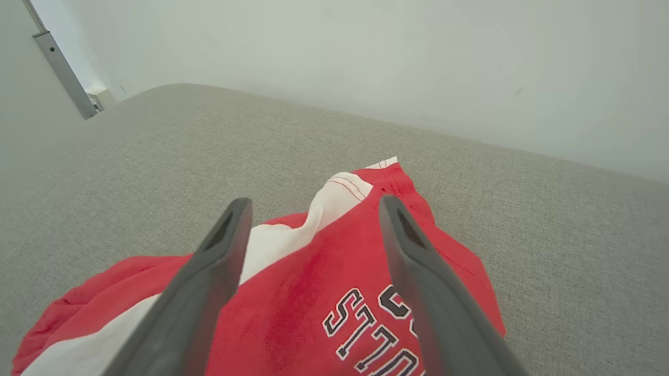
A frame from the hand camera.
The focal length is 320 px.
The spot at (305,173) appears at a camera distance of 30.0 cm.
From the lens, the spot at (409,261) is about 8.3 cm away.
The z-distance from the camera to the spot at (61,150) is 39.6 cm.
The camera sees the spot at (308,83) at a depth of 61.3 cm.
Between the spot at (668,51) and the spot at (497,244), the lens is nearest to the spot at (497,244).
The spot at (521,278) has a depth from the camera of 20.7 cm.
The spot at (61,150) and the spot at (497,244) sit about 50.5 cm from each other.
